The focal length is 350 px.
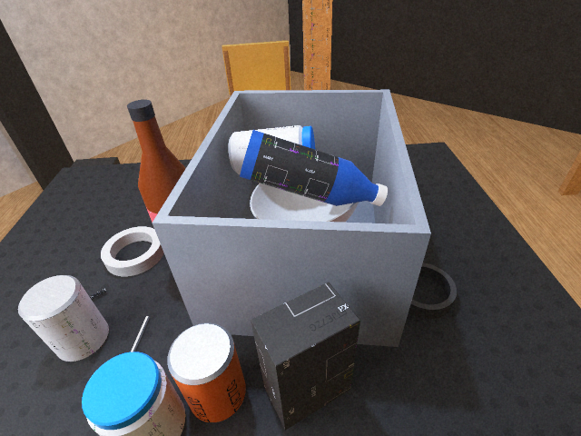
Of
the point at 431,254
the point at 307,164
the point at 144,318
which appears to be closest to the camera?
the point at 307,164

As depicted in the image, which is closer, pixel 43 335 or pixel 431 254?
pixel 43 335

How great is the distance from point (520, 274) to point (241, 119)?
580mm

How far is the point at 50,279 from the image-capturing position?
479mm

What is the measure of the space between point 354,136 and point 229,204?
29.1cm

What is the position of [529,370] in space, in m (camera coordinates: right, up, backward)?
(0.318, -0.202, -0.463)

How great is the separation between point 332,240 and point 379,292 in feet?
0.341

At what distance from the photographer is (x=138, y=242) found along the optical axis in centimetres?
69.1

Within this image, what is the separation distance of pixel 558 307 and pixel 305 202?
1.404ft

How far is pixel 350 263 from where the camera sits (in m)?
0.397

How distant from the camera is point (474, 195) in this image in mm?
754

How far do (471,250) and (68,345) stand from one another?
0.661 meters

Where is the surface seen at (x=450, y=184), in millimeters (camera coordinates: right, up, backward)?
(362, 75, -789)

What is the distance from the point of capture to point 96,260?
0.658 m

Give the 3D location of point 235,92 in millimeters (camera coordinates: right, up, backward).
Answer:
(-108, 247, -685)

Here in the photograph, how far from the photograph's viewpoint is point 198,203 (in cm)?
48.9

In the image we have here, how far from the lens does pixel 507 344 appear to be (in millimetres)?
492

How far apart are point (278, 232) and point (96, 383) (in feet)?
0.803

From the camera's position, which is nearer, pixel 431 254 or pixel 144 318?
pixel 144 318

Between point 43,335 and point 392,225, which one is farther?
point 43,335

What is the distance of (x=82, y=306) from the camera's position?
1.541 ft

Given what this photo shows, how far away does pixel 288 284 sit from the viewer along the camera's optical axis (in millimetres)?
433

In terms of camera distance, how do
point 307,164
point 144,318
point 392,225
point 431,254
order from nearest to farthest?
point 392,225, point 307,164, point 144,318, point 431,254
